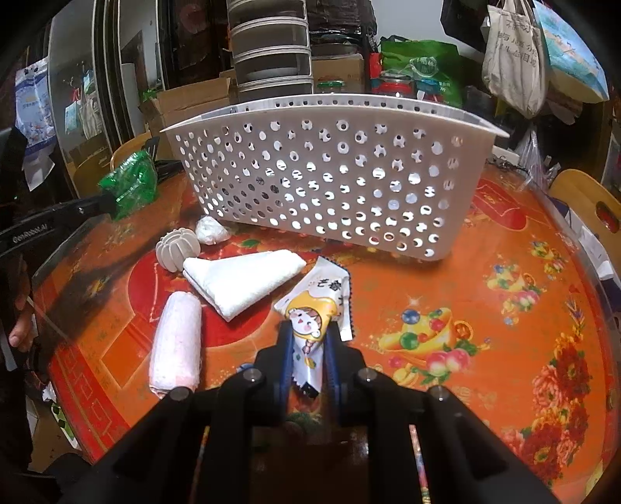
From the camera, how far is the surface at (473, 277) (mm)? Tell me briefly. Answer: Looks like 176 mm.
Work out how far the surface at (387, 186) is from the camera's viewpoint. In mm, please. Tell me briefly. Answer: About 144 mm from the camera.
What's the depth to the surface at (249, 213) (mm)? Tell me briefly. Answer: It's 221 mm away.
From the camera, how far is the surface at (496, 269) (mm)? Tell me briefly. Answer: 179 mm, roughly.
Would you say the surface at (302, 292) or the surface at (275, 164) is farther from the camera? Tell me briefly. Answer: The surface at (275, 164) is more distant.
